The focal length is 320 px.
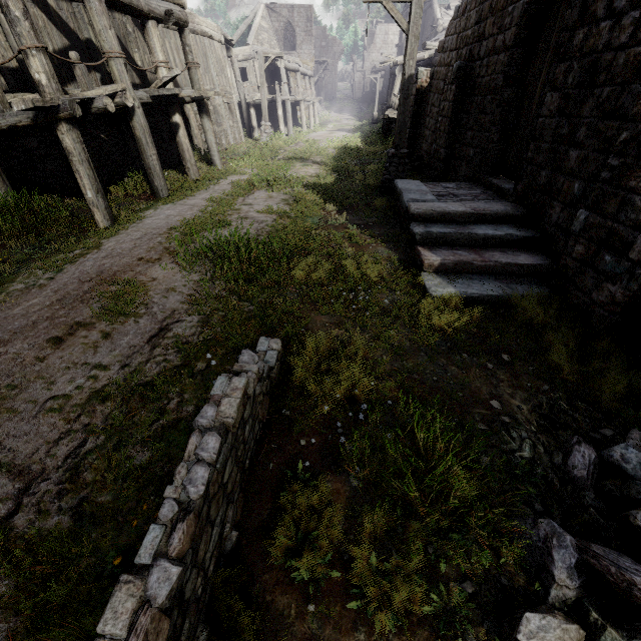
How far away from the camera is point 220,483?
2328 millimetres

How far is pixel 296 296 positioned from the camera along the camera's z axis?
5.39 metres

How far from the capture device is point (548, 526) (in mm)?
2441

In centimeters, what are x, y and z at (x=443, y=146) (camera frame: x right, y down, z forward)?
(419, -594, 1095)

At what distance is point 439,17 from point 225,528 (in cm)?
4184

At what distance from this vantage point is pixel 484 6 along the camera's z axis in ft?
28.2

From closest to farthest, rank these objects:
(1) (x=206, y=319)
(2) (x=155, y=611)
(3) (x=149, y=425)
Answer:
(2) (x=155, y=611) → (3) (x=149, y=425) → (1) (x=206, y=319)

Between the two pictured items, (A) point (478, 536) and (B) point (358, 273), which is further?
(B) point (358, 273)

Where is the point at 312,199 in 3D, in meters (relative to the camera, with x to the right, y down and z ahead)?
(-0.21, -3.38, 8.98)

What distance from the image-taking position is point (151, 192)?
1038 centimetres

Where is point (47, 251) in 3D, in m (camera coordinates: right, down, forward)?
(-5.63, -1.42, 6.61)

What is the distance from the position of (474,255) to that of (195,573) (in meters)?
5.85

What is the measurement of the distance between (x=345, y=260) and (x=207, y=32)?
19067mm

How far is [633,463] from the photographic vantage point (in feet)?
9.57

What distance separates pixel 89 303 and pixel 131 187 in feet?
24.0

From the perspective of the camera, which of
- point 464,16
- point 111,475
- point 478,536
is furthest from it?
point 464,16

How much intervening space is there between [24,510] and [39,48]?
8.33 metres

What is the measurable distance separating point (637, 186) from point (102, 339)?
698 cm

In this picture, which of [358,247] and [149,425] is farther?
[358,247]

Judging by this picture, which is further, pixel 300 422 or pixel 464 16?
pixel 464 16

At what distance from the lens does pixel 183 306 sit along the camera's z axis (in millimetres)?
4816

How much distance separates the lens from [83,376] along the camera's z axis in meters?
3.71

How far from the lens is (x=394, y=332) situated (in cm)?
463
